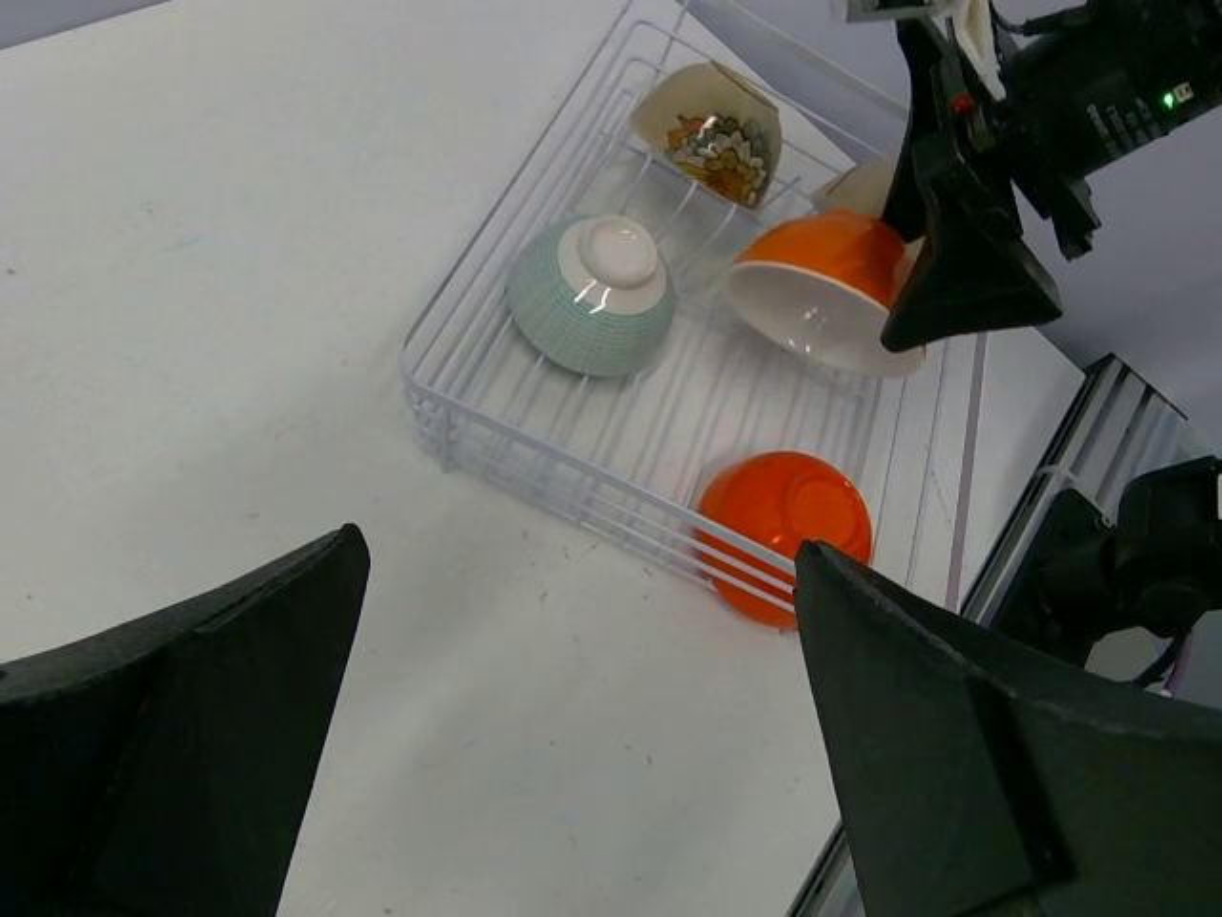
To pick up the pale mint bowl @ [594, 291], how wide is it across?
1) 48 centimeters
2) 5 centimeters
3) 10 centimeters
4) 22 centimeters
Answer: 3) 10 centimeters
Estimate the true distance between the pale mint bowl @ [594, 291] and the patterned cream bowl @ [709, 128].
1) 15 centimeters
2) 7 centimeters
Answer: 1) 15 centimeters
